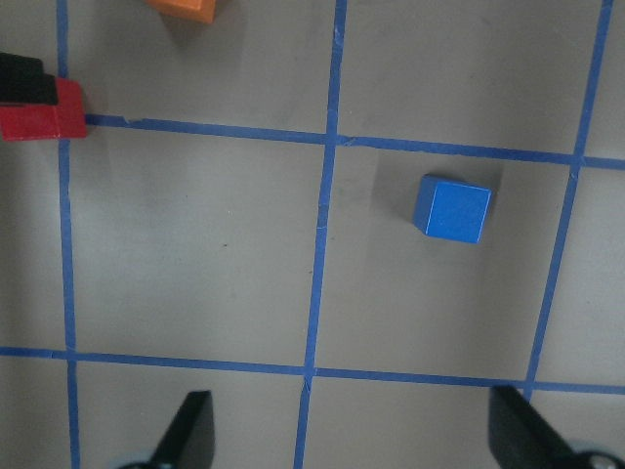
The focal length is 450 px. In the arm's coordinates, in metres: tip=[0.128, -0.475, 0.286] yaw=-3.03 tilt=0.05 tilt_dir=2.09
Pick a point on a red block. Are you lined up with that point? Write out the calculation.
Red block: at (37, 121)
Spot straight below the gripper: (320, 245)
Error right in the picture: about -0.228 m
Error up in the picture: about 0.120 m
Picture right, in the arm's axes = (cos(yaw), sin(yaw)) = (cos(-3.03), sin(-3.03)) = (-0.994, -0.111)
Picture up, in the arm's axes = (-sin(yaw), cos(yaw)) = (0.111, -0.994)
Move = error right * picture right + error up * picture up = -0.228 * (-0.994, -0.111) + 0.120 * (0.111, -0.994) = (0.240, -0.094) m
Goal = tip + move = (0.128, -0.475) + (0.240, -0.094) = (0.368, -0.569) m
Length of the move = sqrt(0.240^2 + (-0.094)^2) = 0.258 m
Lined up (within 0.02 m)? 0.258 >= 0.02, so no
